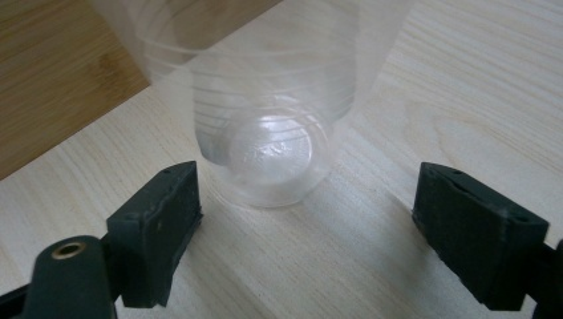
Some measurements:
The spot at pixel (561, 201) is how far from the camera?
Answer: 106 millimetres
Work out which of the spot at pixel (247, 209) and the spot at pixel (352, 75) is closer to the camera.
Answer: the spot at pixel (247, 209)
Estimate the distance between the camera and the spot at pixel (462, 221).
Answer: 70 millimetres
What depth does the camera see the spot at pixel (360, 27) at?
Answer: 156 millimetres
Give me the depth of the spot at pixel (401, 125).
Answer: 124 millimetres
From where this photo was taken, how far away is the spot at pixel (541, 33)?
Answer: 152 millimetres
